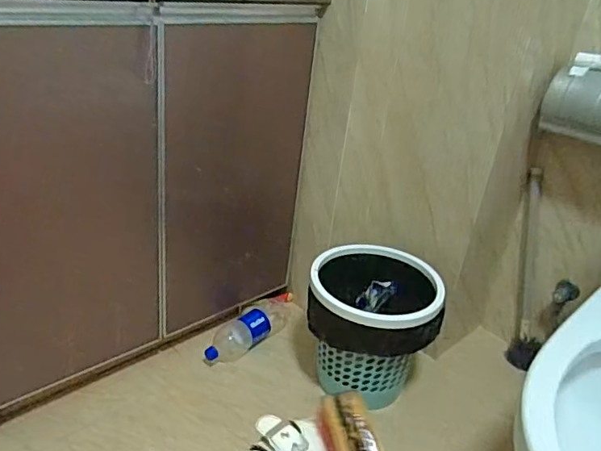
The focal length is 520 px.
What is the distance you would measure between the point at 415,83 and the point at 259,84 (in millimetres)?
332

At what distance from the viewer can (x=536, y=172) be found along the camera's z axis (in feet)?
3.80

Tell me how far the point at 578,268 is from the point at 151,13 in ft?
3.34

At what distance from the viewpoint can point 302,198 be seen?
4.117 ft

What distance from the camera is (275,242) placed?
51.02 inches

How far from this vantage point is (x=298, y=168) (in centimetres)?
123.0

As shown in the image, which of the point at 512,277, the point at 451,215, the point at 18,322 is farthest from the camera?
the point at 512,277

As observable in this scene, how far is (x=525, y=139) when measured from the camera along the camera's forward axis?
43.37 inches

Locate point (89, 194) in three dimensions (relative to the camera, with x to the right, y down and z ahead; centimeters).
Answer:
(-38.6, -5.6, 92.0)

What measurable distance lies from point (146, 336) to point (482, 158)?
774 millimetres

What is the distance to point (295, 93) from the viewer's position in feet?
3.76

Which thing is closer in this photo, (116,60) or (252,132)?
(116,60)

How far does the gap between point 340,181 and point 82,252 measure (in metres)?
0.57

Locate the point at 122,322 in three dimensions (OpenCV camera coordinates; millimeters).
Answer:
(-364, 197, 1035)

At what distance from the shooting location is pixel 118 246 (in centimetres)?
98.1

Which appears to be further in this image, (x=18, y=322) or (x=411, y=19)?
(x=411, y=19)

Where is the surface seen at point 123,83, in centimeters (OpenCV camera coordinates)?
(-31.1, -24.9, 88.8)

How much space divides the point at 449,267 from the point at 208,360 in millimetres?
574

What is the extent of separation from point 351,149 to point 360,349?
428 mm

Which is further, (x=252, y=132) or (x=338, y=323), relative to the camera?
(x=252, y=132)

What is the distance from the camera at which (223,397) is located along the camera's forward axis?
3.619 ft

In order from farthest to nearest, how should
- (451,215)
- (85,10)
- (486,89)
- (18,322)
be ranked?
1. (451,215)
2. (486,89)
3. (18,322)
4. (85,10)

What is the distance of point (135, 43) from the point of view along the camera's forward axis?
0.86 metres
